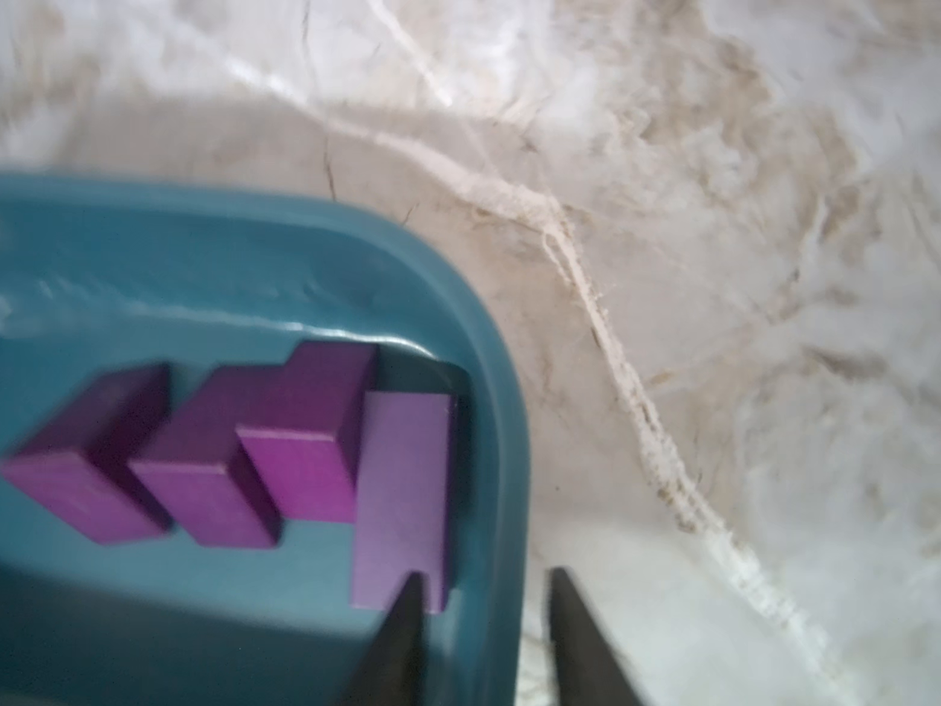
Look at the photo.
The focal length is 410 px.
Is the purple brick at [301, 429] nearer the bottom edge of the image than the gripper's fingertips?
No.
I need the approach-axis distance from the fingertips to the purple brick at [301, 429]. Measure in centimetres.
I'd say 2.8 centimetres.
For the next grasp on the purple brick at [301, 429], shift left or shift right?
Left!
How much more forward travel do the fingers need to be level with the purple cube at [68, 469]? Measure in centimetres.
The purple cube at [68, 469] is 2.7 centimetres ahead.
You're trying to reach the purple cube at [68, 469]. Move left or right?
It's left for the purple cube at [68, 469].
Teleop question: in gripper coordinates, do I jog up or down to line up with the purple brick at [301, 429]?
It's up in the gripper's frame.
